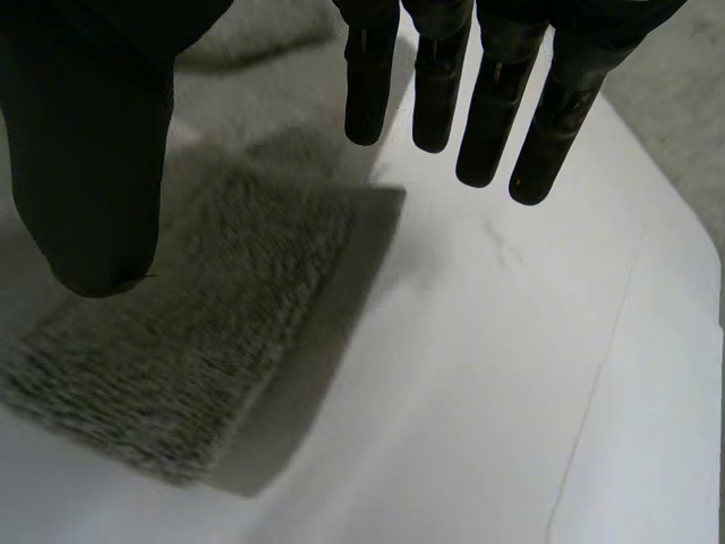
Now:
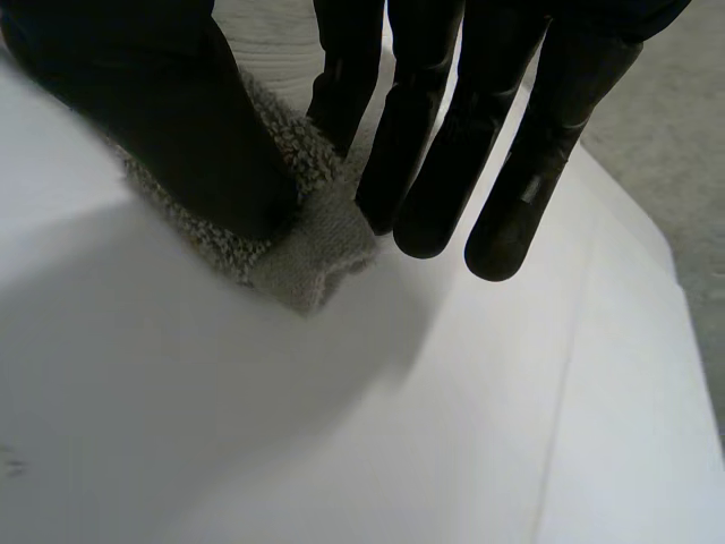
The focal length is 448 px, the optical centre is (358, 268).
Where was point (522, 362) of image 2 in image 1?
[522, 471]
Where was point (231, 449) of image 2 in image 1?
out of view
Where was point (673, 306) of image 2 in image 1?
[705, 354]
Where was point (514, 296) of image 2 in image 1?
[526, 392]
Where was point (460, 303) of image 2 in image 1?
[467, 416]
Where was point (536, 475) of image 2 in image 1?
out of view
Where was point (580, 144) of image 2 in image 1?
[640, 143]
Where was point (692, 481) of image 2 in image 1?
out of view
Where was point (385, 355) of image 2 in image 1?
[384, 495]
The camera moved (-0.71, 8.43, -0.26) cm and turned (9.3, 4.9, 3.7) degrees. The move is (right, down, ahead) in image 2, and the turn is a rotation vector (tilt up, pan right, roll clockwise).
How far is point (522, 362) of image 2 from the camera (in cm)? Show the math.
In image 1: (522, 471)
Lens distortion: small
With the camera's turn undone = (522, 471) rotated by (-9.3, -4.9, -3.7) degrees = (508, 548)
Disparity in y = 548 - 362 = 186 px
Pixels from centre = 548 - 268 = 280 px
Depth = (focal length * move down - pixels from centre * move ahead) / disparity = (448 * 8.43 - 280 * (-0.26)) / 186 = (3776.64 - (-72.8)) / 186 = 3849.44 / 186 = 20.7 cm
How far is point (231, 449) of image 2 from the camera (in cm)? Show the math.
In image 1: out of view, so can't triangulate
Estimated depth: about 11.7 cm
